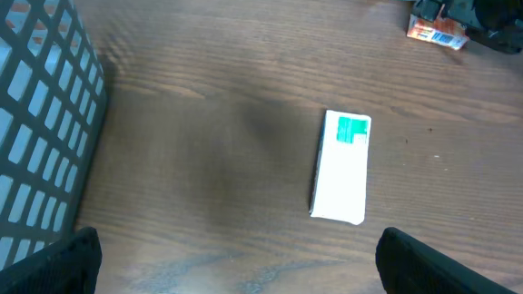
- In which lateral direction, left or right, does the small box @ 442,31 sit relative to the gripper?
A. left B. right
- B. right
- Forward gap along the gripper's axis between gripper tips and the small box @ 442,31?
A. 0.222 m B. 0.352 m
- B. 0.352 m
